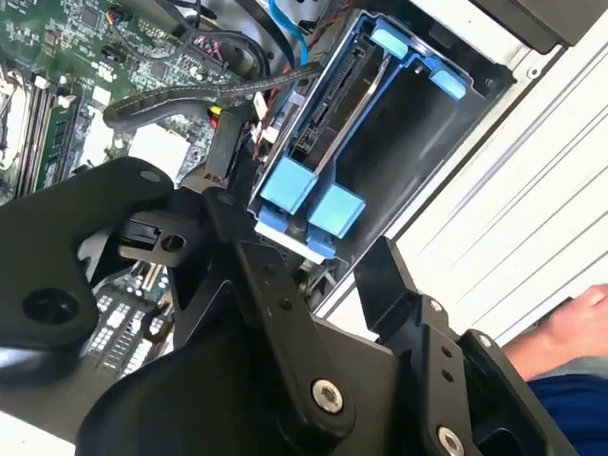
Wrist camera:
Question: What's the 3D distance the spot at pixel (414, 437) to the disk at pixel (332, 100)?
Answer: I'd say 0.145 m.

Question: Does the gap between the lens and the spot at pixel (588, 372) exceed 1 m? True or false?
Answer: False

Question: Range to the disk at pixel (332, 100)?
Answer: Close to 0.176 m.

Question: Which is nearest the camera out of the spot at pixel (85, 62) and the spot at pixel (373, 294)?
Answer: The spot at pixel (373, 294) is closest.

Question: Estimate the camera's range to the spot at pixel (255, 212).
Answer: Roughly 0.207 m.

